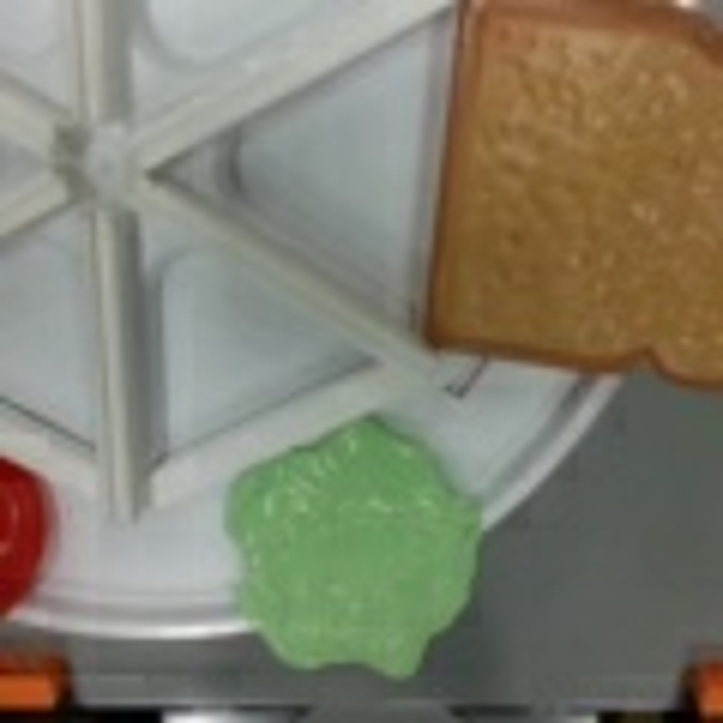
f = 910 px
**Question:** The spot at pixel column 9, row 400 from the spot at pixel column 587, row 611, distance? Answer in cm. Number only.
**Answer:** 22.9

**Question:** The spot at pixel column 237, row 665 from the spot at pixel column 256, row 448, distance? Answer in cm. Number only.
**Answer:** 17.7

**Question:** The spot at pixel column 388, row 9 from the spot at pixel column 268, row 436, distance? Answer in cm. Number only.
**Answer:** 10.9

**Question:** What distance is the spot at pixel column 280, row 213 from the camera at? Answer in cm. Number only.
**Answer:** 22.6

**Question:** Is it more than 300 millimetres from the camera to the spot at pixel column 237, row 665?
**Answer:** yes

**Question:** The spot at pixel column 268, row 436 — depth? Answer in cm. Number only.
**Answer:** 24.1

